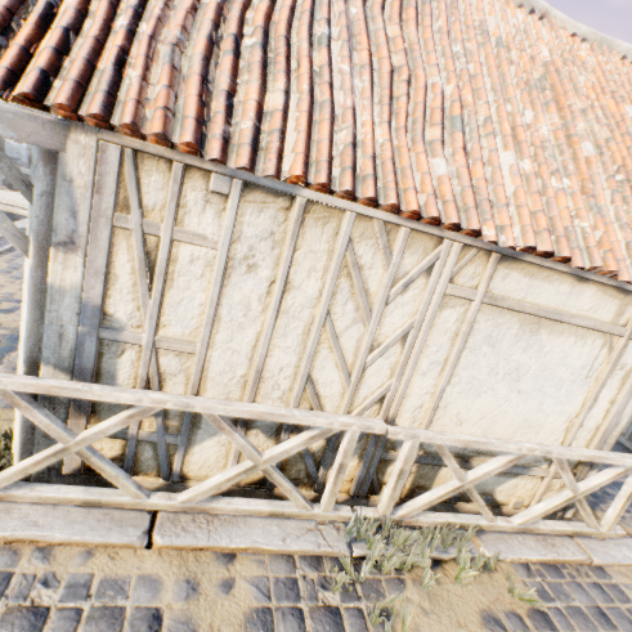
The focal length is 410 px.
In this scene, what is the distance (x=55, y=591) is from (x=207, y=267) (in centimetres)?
243

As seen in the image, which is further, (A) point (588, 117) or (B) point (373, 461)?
(A) point (588, 117)

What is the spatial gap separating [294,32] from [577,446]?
204 inches

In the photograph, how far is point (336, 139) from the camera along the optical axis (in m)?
3.25

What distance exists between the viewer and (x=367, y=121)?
11.2 feet

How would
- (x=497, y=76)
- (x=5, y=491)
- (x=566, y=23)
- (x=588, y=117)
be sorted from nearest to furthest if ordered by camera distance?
1. (x=5, y=491)
2. (x=497, y=76)
3. (x=588, y=117)
4. (x=566, y=23)

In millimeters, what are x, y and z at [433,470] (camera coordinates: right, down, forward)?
(1242, 1640, 4348)

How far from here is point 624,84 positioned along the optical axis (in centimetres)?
562

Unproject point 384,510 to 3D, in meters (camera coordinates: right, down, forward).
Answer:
(0.66, 1.87, 3.94)

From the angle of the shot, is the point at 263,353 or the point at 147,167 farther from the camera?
the point at 263,353

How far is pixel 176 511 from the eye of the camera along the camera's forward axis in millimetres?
3544

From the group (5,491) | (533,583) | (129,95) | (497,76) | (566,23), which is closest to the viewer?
(129,95)

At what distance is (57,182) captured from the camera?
9.05 feet

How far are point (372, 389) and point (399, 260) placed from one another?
1.23 m

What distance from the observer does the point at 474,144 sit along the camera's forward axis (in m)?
3.84

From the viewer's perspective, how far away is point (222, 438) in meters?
3.71

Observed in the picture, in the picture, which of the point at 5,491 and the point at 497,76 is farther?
the point at 497,76

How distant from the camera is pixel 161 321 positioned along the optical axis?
3.24 m

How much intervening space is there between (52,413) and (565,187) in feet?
16.4

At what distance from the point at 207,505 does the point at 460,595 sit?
92.7 inches

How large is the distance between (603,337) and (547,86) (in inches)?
115

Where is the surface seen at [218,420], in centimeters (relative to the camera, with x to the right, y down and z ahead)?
(-78, 83, 326)

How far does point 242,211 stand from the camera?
10.1 feet
